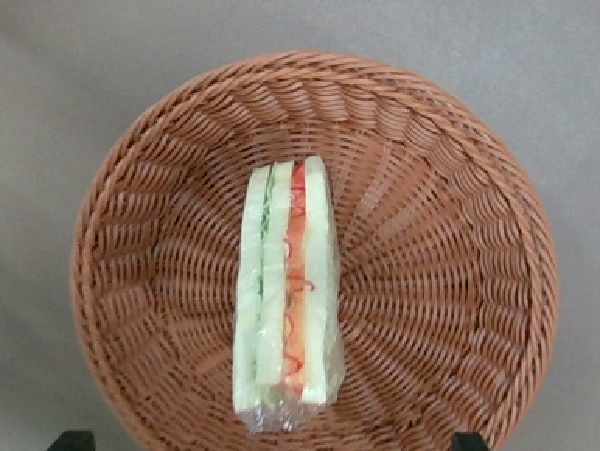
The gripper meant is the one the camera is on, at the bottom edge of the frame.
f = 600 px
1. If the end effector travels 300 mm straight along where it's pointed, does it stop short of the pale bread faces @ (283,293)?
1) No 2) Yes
1
